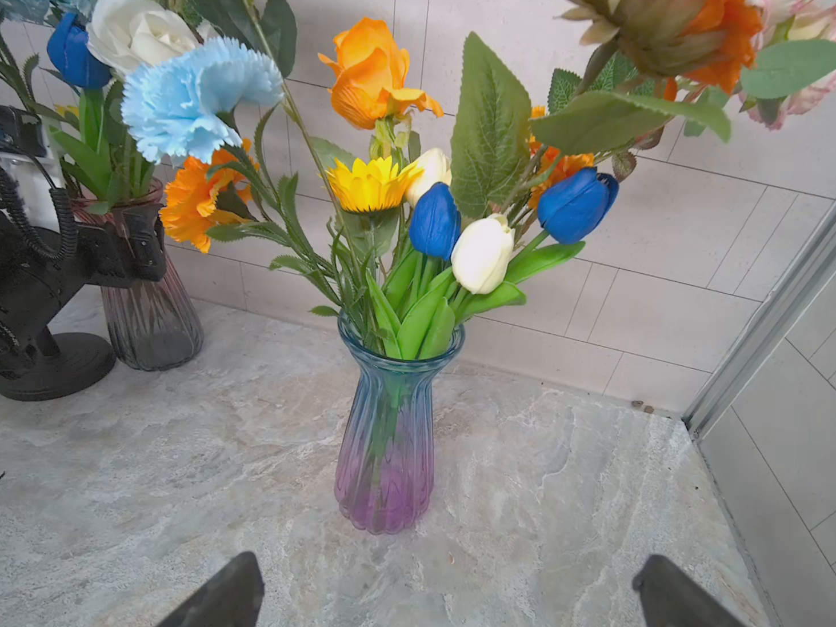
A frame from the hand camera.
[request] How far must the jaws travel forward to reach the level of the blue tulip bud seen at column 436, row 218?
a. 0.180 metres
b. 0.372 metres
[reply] a. 0.180 metres
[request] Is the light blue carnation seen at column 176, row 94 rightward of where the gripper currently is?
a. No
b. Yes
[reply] a. No
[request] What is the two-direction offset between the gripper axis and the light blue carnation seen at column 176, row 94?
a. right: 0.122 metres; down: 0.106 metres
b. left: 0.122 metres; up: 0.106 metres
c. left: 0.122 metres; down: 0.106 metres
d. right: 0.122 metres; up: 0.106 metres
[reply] b. left: 0.122 metres; up: 0.106 metres
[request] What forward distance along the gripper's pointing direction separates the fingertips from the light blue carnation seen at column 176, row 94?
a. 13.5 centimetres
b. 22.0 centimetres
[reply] a. 13.5 centimetres
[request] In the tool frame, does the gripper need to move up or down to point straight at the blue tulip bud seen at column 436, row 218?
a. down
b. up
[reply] b. up
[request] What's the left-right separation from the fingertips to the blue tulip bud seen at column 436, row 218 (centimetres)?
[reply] Left: 1.0 centimetres
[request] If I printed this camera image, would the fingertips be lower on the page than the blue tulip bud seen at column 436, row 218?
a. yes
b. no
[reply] a. yes
